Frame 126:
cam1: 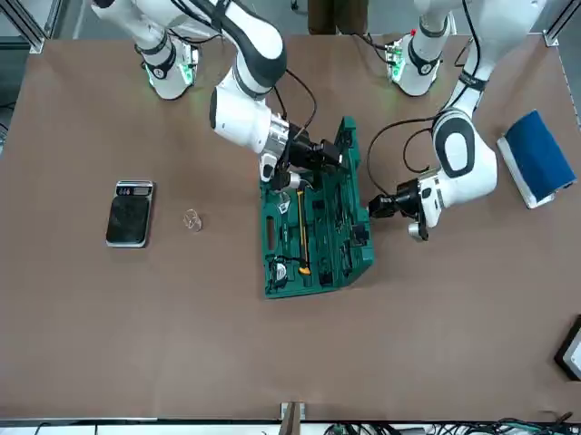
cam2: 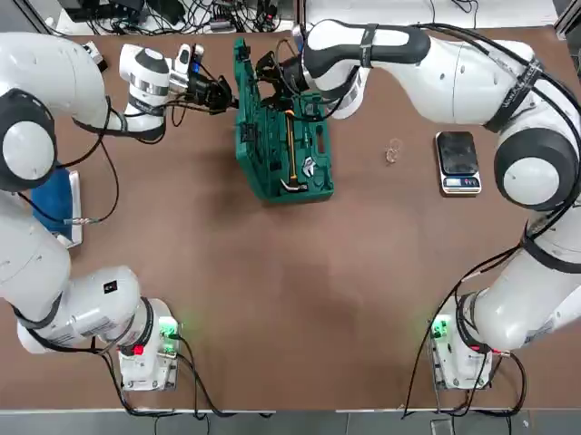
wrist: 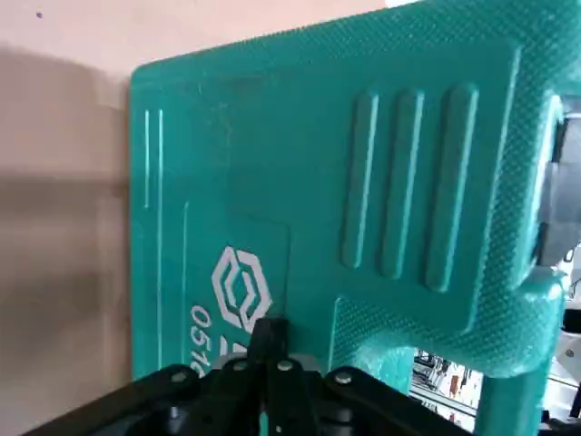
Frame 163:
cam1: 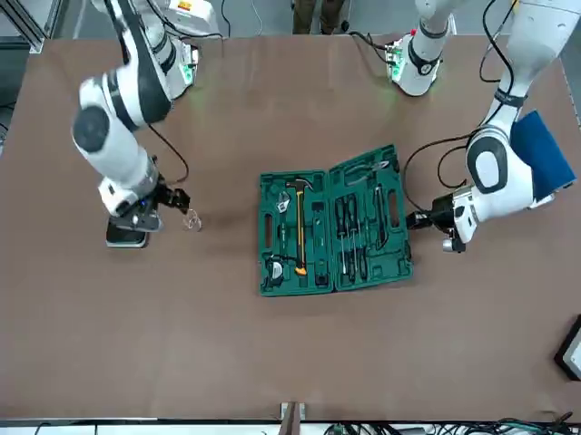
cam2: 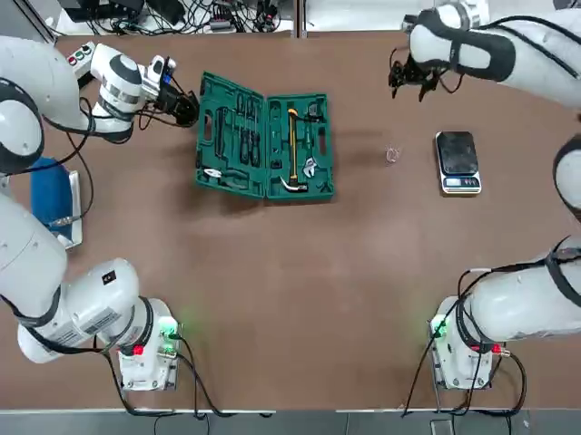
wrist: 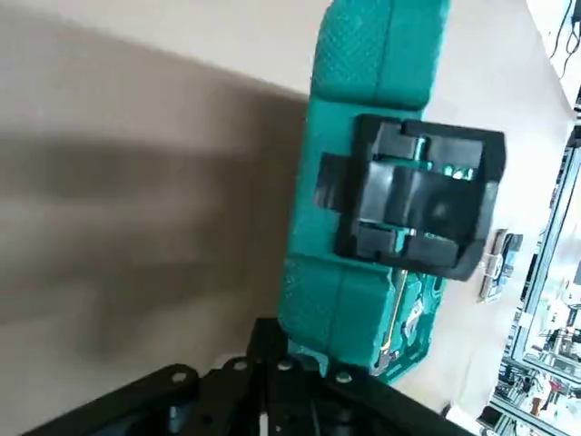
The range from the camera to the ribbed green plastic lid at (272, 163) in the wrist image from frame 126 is 0.146 m.
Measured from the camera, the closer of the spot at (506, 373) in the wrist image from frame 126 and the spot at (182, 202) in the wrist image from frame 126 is the spot at (506, 373) in the wrist image from frame 126.
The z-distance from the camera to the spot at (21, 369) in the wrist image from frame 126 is 0.244 m.
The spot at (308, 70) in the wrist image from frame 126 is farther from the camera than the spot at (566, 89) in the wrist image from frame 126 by 0.045 m.
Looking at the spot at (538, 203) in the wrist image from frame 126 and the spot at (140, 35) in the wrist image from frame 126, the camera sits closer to the spot at (538, 203) in the wrist image from frame 126.
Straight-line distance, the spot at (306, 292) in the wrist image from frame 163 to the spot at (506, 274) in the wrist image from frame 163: 1.008 m.
